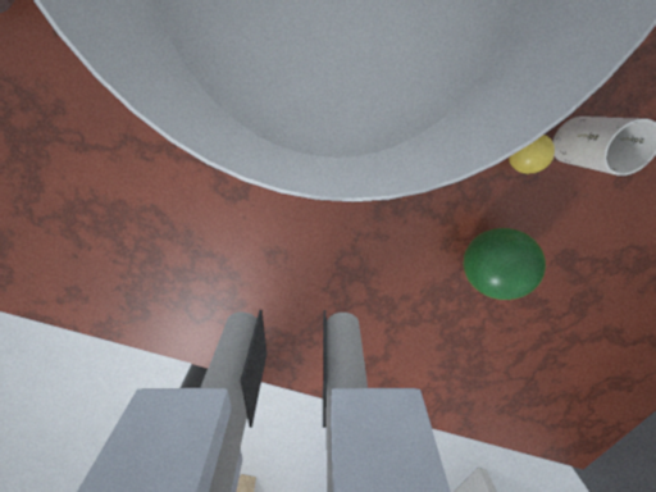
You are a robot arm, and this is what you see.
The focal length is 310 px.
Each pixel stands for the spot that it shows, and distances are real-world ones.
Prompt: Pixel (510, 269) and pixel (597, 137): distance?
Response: 3.9 inches

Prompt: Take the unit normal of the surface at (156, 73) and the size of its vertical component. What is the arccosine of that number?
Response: 90°

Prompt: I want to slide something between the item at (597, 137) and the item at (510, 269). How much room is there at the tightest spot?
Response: 2.3 inches

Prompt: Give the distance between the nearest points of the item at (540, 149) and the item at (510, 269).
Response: 1.7 inches

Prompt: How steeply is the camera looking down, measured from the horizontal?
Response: 65°

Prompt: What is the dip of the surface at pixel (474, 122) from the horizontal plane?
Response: 90°

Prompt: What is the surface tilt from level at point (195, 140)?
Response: 90°

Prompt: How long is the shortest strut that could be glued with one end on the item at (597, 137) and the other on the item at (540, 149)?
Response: 0.4 inches

